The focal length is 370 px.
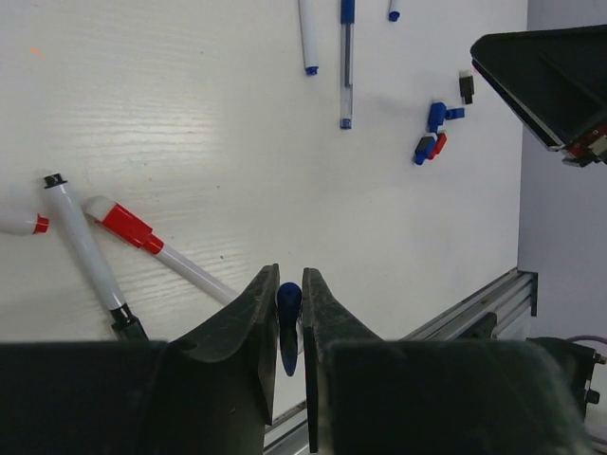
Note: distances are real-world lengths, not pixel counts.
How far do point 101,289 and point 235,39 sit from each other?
0.551 feet

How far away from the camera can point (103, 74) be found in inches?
7.20

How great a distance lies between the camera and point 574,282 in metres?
0.67

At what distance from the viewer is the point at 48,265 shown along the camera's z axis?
174mm

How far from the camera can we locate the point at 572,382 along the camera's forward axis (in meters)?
0.40

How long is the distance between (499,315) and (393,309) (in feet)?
1.08

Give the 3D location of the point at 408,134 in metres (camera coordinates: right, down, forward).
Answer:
(0.104, -0.101, 0.378)

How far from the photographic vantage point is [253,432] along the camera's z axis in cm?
7.3

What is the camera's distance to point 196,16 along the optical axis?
0.21 meters

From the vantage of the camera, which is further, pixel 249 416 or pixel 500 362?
pixel 249 416

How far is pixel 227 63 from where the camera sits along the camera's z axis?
23.0 cm

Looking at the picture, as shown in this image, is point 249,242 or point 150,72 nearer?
point 150,72

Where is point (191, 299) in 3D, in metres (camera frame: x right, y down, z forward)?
(-0.070, 0.041, 0.227)

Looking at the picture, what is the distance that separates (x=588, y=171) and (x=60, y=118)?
2.472 ft

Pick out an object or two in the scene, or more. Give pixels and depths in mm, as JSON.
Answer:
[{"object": "red cap", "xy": [126, 225], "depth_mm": 187}, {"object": "thin white pen", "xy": [185, 268], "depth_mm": 221}, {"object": "single loose black cap", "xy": [465, 85], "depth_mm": 445}]

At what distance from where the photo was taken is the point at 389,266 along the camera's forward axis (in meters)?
0.38

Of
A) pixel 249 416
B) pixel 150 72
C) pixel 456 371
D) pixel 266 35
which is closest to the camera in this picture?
pixel 456 371

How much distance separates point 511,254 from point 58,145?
26.33 inches
